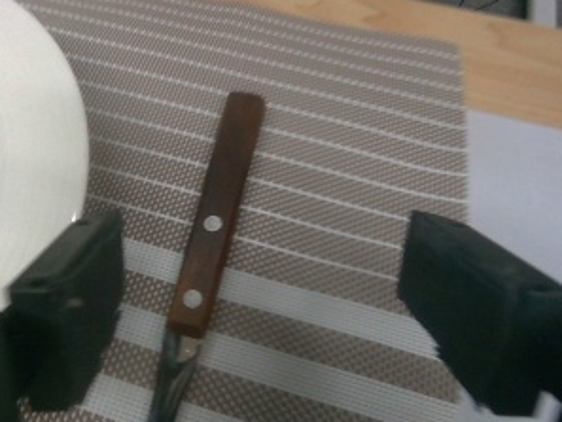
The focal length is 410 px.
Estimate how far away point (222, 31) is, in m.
0.205
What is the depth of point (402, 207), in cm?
15.6
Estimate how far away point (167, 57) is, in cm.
19.1
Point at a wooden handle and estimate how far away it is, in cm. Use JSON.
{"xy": [203, 263], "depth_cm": 13.6}
